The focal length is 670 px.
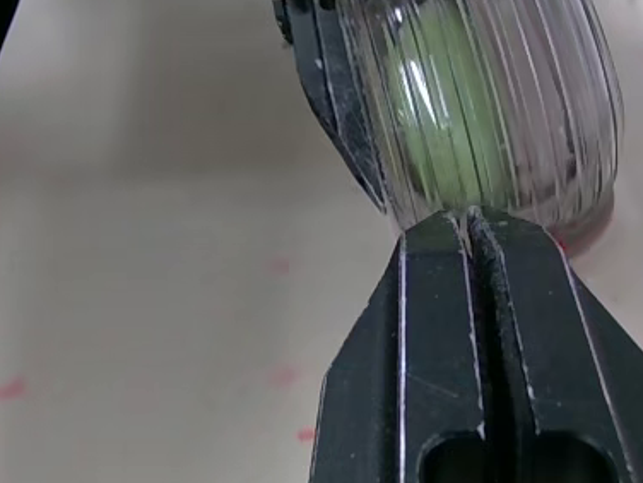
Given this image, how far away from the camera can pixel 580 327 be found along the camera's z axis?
2.55 inches

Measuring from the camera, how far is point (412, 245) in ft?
0.253

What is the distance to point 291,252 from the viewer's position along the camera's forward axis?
21.5cm

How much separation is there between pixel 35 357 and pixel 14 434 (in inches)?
0.89

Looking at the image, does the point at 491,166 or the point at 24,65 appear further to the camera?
the point at 24,65

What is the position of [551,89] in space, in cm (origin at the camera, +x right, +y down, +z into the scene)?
(4.2, -2.8, 11.7)

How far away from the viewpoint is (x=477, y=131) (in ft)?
0.386

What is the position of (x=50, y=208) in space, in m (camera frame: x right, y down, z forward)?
(-0.094, -0.012, 0.244)

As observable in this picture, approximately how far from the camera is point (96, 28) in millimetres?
293

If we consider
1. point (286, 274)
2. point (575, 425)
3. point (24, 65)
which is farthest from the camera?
point (24, 65)

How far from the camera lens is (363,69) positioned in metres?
0.130

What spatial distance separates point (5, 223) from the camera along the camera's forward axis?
0.801ft

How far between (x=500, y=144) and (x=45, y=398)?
15.6 centimetres

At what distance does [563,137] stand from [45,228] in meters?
0.184

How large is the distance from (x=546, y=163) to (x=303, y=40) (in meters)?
0.075

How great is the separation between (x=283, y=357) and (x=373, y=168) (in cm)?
7.8

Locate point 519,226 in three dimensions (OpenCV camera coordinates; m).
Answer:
(0.024, -0.002, 0.079)

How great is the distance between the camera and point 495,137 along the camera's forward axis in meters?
0.118

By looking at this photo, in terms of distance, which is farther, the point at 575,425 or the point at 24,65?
the point at 24,65

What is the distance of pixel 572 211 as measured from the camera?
0.124m

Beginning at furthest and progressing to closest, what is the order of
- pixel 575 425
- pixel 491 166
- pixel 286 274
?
1. pixel 286 274
2. pixel 491 166
3. pixel 575 425

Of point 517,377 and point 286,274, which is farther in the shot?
point 286,274

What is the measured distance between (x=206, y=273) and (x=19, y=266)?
0.065 metres
